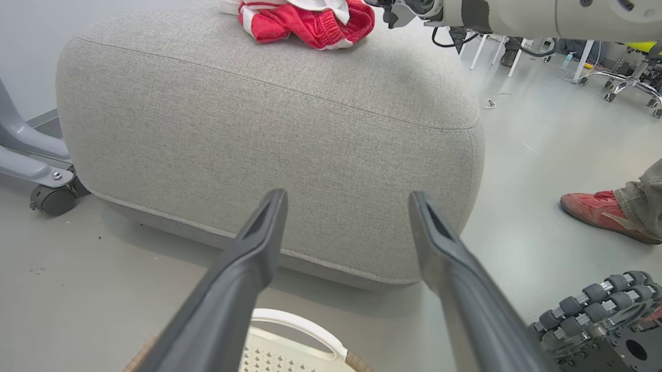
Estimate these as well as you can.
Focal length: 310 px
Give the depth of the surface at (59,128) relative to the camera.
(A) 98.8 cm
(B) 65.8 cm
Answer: B
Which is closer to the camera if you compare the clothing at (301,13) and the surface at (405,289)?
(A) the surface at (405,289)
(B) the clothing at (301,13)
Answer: B
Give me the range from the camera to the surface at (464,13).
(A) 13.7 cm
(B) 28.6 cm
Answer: B
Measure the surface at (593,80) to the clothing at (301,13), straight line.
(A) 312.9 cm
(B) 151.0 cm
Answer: A
